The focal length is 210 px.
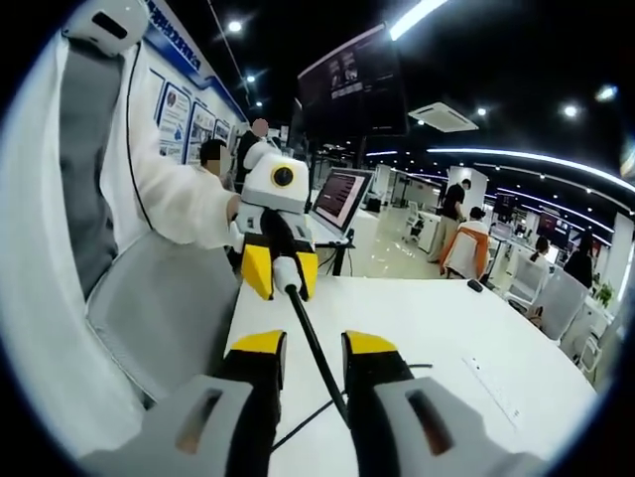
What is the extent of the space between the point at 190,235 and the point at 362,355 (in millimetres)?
324

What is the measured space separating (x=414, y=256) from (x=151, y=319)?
4090 millimetres

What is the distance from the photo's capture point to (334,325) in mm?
495

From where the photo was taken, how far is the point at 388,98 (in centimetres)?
45.4

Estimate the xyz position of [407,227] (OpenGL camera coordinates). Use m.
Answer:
(2.172, 0.294, -4.762)

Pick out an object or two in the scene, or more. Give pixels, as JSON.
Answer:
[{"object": "cable", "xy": [316, 354]}]

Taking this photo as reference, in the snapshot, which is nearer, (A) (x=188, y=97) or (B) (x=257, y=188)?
(B) (x=257, y=188)

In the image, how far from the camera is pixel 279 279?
0.17 m

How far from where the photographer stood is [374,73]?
44.2cm

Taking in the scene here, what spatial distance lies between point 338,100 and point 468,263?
2504mm

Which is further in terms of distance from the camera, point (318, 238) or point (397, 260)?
point (397, 260)

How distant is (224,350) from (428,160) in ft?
21.15

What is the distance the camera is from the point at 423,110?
250.6 centimetres

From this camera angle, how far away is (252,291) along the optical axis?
1.864ft

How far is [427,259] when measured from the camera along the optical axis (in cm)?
363.5

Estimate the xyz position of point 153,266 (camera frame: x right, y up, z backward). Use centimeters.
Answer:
(-26.8, -4.5, -26.0)

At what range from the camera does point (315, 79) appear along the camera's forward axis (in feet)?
2.21

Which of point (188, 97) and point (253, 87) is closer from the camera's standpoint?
point (188, 97)
